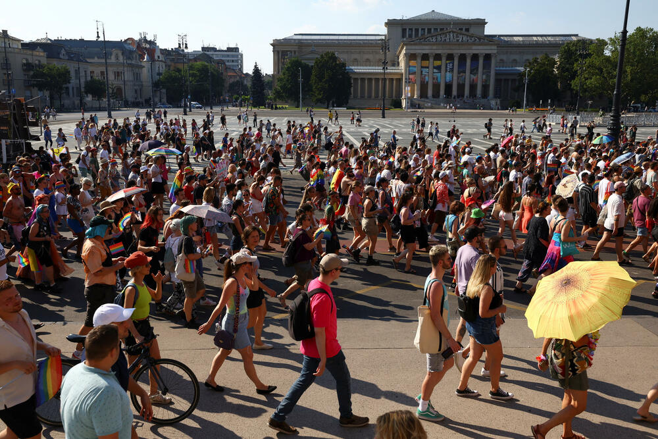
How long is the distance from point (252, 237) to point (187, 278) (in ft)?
4.28

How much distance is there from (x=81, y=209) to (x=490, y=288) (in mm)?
8942

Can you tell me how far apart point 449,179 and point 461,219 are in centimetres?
311

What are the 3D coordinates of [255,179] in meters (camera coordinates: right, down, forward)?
(-1.85, -1.01, 13.38)

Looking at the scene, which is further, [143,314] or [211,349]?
[211,349]

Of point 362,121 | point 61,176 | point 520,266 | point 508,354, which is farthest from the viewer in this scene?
point 362,121

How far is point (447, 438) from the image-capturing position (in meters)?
5.07

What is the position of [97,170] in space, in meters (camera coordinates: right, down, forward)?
(-8.27, -1.76, 18.95)

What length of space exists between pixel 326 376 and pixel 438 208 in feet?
24.0

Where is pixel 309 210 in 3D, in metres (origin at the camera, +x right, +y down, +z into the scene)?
(-0.32, -0.15, 8.70)

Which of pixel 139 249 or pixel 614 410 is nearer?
pixel 614 410

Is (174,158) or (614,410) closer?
(614,410)

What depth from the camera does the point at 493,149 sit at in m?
21.0

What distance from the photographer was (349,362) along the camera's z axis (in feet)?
21.9

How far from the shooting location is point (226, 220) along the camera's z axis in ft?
29.6

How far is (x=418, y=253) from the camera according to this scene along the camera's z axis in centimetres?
1220

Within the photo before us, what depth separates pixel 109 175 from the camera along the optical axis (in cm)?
1645

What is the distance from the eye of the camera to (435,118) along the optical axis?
7400cm

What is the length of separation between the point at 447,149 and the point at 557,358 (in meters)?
17.8

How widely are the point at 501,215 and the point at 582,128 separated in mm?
53343

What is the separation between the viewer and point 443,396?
19.2ft

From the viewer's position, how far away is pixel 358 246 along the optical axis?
1174cm

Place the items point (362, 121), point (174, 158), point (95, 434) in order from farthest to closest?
point (362, 121)
point (174, 158)
point (95, 434)
